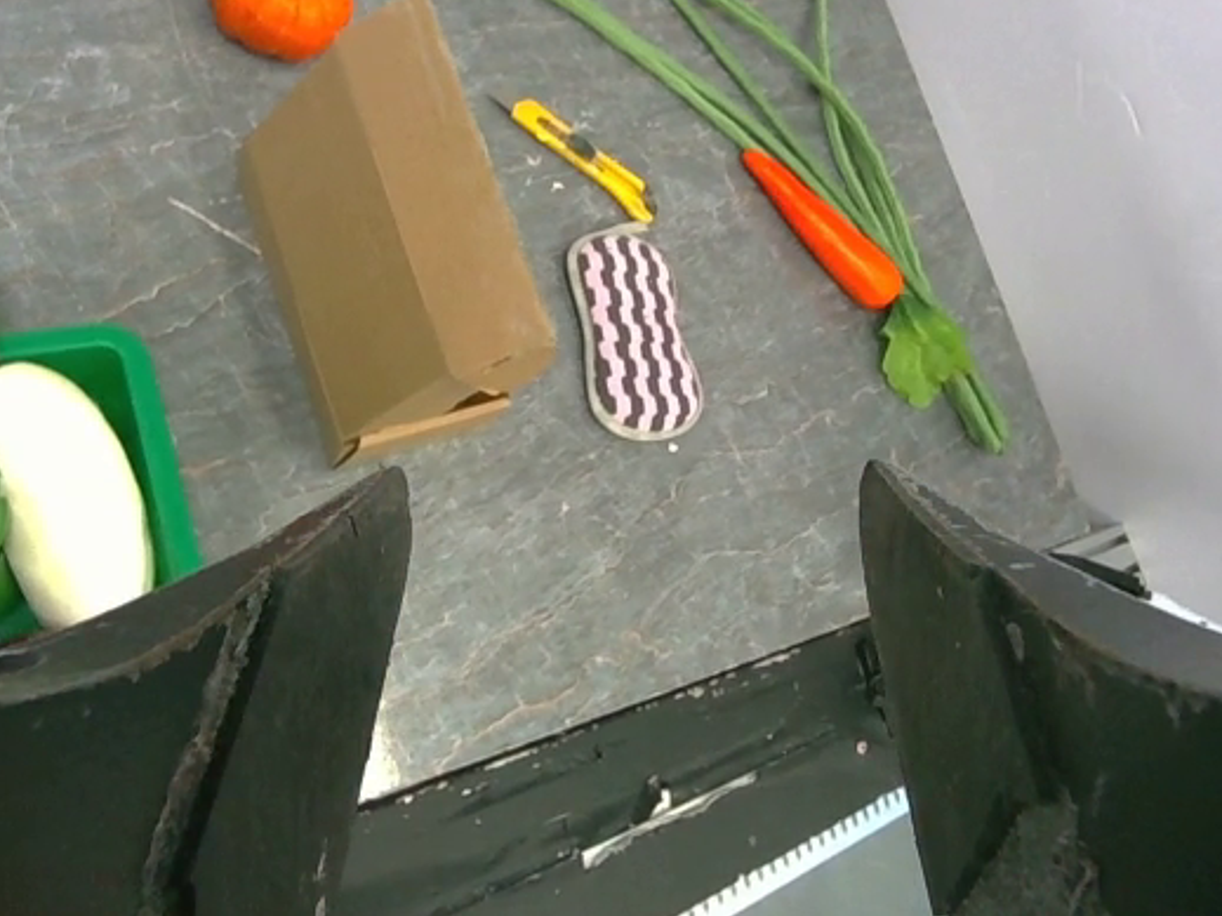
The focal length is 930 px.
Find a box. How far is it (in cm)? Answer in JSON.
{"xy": [413, 312], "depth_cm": 41.4}
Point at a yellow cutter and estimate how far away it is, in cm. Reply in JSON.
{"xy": [627, 189], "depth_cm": 68.5}
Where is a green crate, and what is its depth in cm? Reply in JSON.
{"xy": [104, 359], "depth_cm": 40.7}
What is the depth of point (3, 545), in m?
0.371
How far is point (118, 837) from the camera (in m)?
0.066
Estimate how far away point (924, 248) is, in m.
0.887
